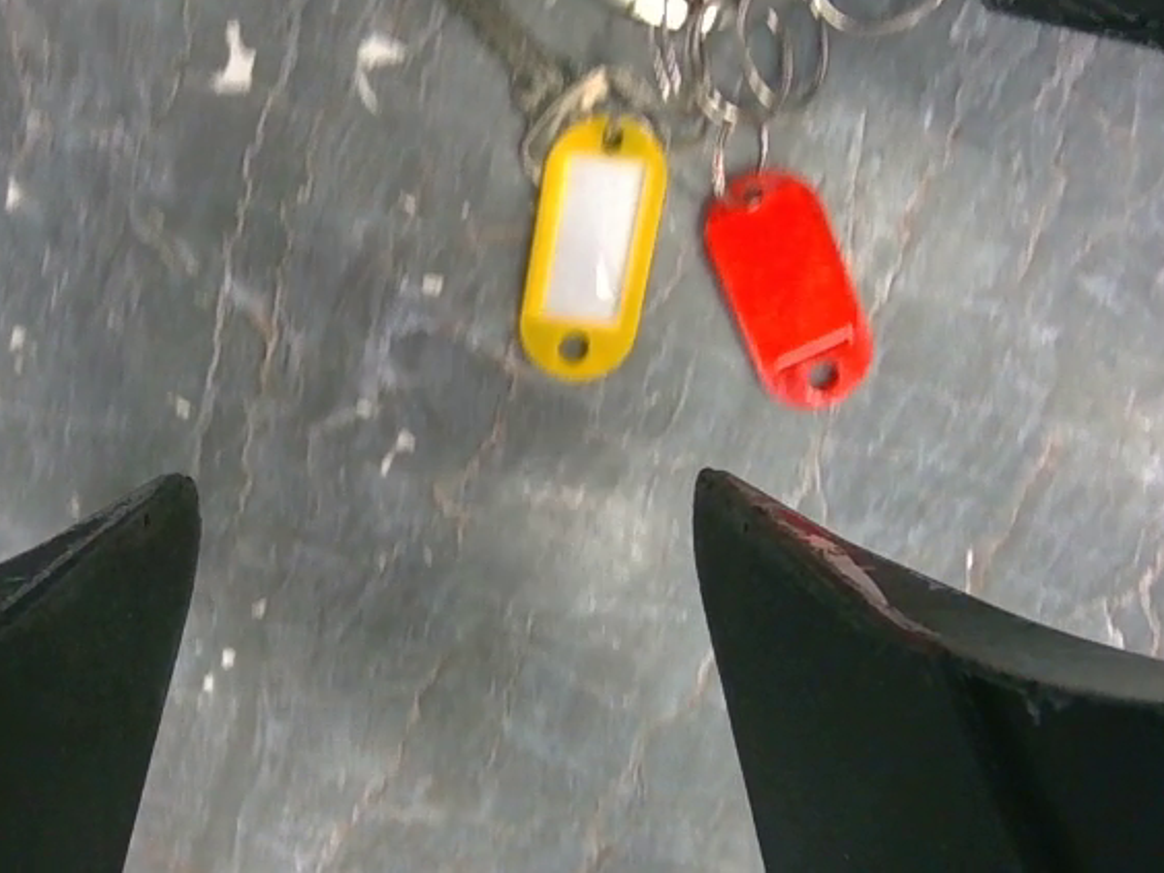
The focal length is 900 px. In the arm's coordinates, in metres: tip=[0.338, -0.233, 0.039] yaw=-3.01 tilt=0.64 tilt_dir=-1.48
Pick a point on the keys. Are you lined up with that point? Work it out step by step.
Keys: at (591, 244)
Going straight down, the gripper lands at: (439, 440)
Offset right in the image ≈ 0.028 m
Offset up in the image ≈ 0.039 m
Image right, in the arm's axes = (cos(yaw), sin(yaw)) = (cos(-3.01), sin(-3.01)) = (-0.991, -0.131)
Image up, in the arm's axes = (-sin(yaw), cos(yaw)) = (0.131, -0.991)
Move = offset right × image right + offset up × image up = 0.028 × (-0.991, -0.131) + 0.039 × (0.131, -0.991) = (-0.023, -0.042) m
Target = tip + move = (0.338, -0.233) + (-0.023, -0.042) = (0.315, -0.275) m
Length of the move = √((-0.023)² + (-0.042)²) = 0.048 m
Lined up (within 0.02 m)? 0.048 ≥ 0.02, so no
